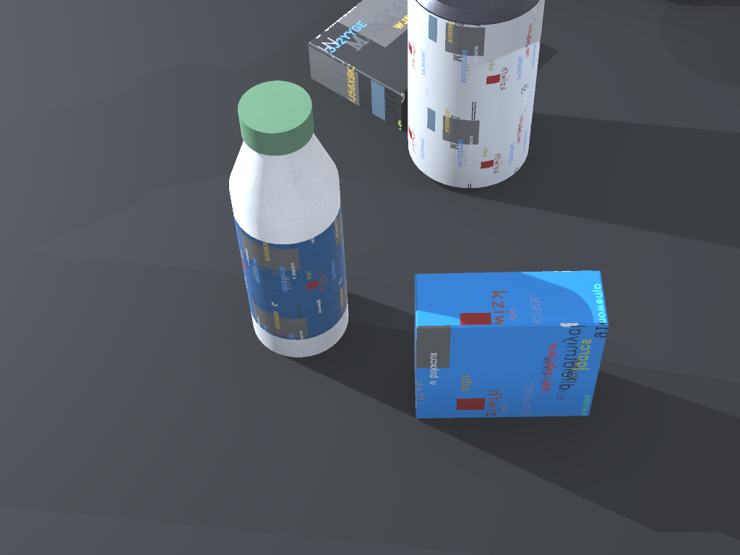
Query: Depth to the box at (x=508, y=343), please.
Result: That's 52.1 centimetres.
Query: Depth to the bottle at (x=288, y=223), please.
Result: Around 51.4 centimetres.
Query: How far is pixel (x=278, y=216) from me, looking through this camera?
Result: That's 51.1 centimetres.
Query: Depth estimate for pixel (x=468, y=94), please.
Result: Maybe 59.6 centimetres.
